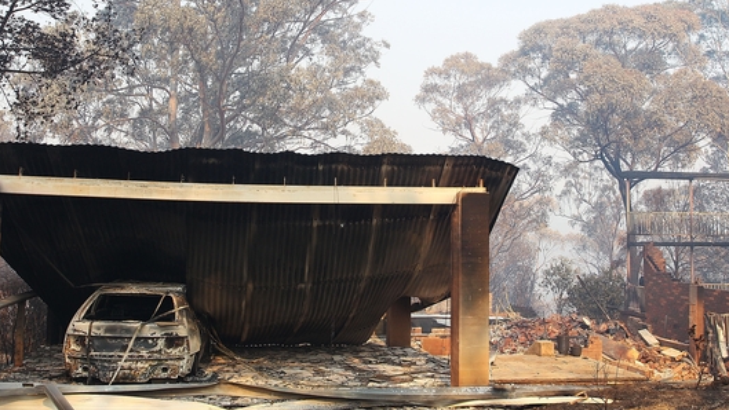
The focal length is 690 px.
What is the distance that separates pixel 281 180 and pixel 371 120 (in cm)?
2756

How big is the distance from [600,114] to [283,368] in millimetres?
30804

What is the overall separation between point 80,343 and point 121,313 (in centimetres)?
158

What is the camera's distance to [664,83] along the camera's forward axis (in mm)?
37748

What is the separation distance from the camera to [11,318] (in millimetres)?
13669

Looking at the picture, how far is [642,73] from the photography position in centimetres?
3932

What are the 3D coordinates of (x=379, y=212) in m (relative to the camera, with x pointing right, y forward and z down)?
(0.20, 9.21, 0.10)

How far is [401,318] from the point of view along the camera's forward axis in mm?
13042

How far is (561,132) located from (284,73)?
17395mm

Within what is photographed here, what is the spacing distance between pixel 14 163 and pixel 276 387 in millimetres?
4142

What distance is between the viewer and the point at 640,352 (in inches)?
715

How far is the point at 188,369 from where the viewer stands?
8723mm

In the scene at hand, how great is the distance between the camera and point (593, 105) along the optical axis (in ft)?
120

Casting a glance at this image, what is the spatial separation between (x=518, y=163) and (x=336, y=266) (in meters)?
35.2

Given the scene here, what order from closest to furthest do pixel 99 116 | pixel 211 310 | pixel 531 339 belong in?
pixel 211 310 < pixel 531 339 < pixel 99 116

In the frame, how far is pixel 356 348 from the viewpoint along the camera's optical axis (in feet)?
41.0

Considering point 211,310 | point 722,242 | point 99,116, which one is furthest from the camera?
point 99,116

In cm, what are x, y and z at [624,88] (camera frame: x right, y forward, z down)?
(1339, 3600, -600)

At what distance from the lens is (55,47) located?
12597 mm

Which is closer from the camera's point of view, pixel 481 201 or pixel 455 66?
pixel 481 201

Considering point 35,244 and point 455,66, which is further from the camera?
point 455,66

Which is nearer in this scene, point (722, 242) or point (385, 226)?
point (385, 226)

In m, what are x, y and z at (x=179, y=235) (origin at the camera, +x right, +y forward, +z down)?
(-2.49, 9.25, 0.42)
